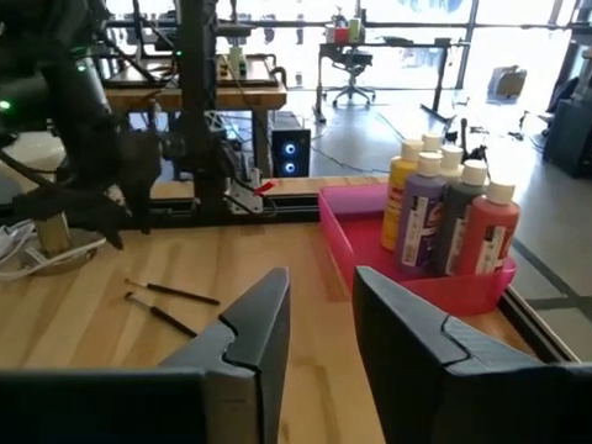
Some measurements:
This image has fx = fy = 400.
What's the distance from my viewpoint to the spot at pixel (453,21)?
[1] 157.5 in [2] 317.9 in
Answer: 1
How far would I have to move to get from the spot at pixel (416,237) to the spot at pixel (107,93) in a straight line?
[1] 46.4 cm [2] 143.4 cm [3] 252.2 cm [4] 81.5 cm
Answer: 2
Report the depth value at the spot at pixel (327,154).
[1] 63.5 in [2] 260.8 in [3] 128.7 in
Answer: 3
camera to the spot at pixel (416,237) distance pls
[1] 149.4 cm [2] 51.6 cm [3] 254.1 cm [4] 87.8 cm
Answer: 2
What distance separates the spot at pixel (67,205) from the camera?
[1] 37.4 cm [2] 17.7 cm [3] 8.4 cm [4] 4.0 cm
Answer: 1
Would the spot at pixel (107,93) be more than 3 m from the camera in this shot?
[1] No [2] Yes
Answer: 1
